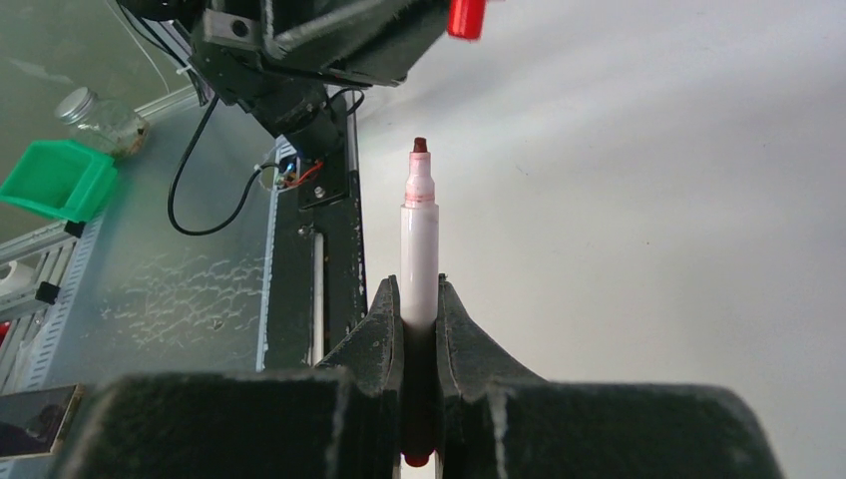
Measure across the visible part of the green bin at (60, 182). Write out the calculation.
Real span: about 13.5 cm
Edges: (46, 217), (73, 140)
Span in pixels = sqrt((73 - 46)^2 + (217 - 140)^2) = 82 px
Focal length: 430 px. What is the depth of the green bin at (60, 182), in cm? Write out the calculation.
Distance = focal length * real span / span in pixels = 430 * 13.5 / 82 = 70.8 cm
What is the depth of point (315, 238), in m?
0.520
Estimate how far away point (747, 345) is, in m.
0.321
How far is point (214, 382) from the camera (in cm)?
3.5
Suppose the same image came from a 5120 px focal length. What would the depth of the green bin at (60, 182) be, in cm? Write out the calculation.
Distance = focal length * real span / span in pixels = 5120 * 13.5 / 82 = 842.9 cm
